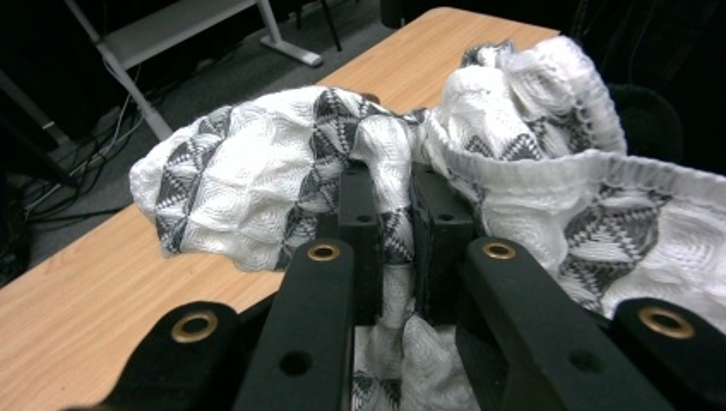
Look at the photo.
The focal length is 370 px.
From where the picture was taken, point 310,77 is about 177.7 centimeters away.
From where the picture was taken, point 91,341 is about 29.3 centimeters away.
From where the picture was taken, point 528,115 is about 9.4 centimeters away.
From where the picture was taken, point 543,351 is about 5.2 centimeters away.
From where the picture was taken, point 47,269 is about 35.2 centimeters away.
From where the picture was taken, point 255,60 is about 198.7 centimeters away.
